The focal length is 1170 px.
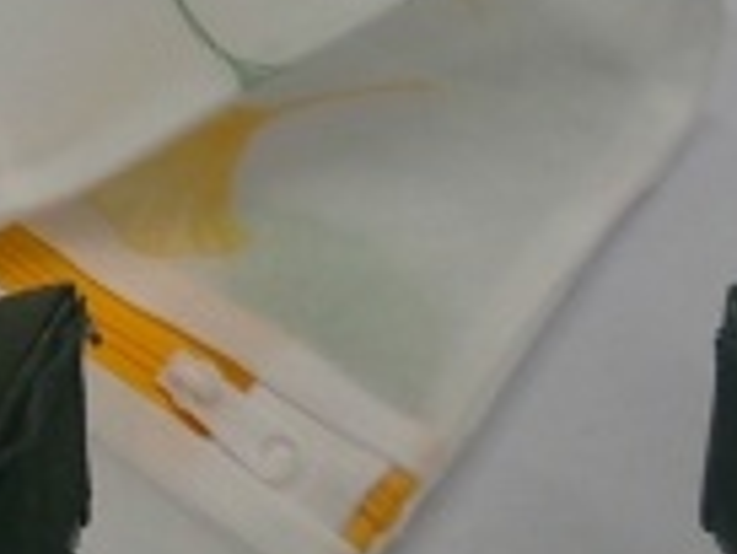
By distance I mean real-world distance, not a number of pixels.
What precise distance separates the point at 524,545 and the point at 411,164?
0.07 meters

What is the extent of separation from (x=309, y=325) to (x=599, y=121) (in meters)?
0.06

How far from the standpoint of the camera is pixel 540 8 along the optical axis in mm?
218

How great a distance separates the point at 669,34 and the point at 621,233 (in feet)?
0.15

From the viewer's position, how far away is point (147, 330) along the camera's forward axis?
0.582 feet

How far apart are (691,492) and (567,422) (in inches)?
0.77

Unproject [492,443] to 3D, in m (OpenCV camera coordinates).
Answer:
(0.018, 0.024, 0.170)

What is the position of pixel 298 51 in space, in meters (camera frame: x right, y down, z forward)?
(-0.011, -0.035, 0.180)

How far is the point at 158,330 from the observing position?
0.582 ft

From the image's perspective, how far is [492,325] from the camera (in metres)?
0.18

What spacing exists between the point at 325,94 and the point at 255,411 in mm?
64

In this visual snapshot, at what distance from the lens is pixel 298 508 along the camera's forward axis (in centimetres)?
16.1

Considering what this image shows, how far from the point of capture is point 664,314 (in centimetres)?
18.1

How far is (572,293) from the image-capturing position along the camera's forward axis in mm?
183

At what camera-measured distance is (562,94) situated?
0.20 metres

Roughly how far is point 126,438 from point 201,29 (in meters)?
0.07

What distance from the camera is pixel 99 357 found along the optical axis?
17.5 cm

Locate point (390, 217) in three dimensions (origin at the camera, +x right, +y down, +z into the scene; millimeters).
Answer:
(3, -9, 190)

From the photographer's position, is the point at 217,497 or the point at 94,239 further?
the point at 94,239

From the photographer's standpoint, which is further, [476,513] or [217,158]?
[217,158]
